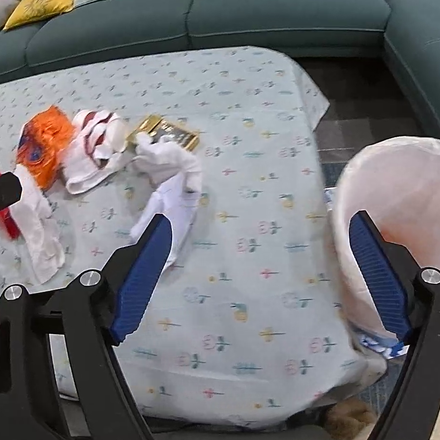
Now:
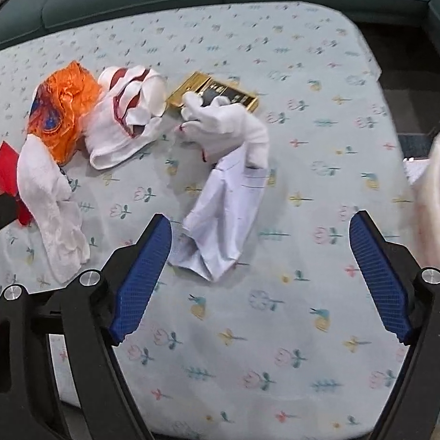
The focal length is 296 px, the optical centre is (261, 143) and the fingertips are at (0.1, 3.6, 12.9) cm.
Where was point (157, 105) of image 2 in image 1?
[119, 142]
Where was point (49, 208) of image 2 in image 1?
[33, 222]
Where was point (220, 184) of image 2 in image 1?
[158, 203]
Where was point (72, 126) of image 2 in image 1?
[52, 159]
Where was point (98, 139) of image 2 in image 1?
[73, 169]
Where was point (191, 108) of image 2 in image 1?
[140, 145]
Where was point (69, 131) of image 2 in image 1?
[49, 163]
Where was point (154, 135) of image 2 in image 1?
[116, 166]
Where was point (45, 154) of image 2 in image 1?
[30, 181]
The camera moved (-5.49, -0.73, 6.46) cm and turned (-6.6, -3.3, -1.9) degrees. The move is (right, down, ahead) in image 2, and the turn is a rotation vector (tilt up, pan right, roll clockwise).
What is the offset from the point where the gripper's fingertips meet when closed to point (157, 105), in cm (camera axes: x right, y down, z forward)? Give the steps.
Match in image 1: (119, 142)
Lens distortion: too large to triangulate
Estimated depth ≈ 30.5 cm
Right of the camera ≈ -11.3 cm
Down from the camera ≈ -4.2 cm
From the fingertips = (right, down, depth) - fingertips = (-11.3, -4.2, 30.5) - (0.1, 3.6, 12.9) = (-11.4, -7.8, 17.6) cm
Is that point where the fingertips would close? no
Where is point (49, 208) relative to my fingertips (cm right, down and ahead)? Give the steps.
Match in image 1: (33, 222)
Lens distortion: too large to triangulate
Estimated depth ≈ 21.1 cm
Right of the camera ≈ -19.2 cm
Down from the camera ≈ 5.8 cm
From the fingertips = (right, down, depth) - fingertips = (-19.2, 5.8, 21.1) - (0.1, 3.6, 12.9) = (-19.3, 2.2, 8.2) cm
Is that point where the fingertips would close? no
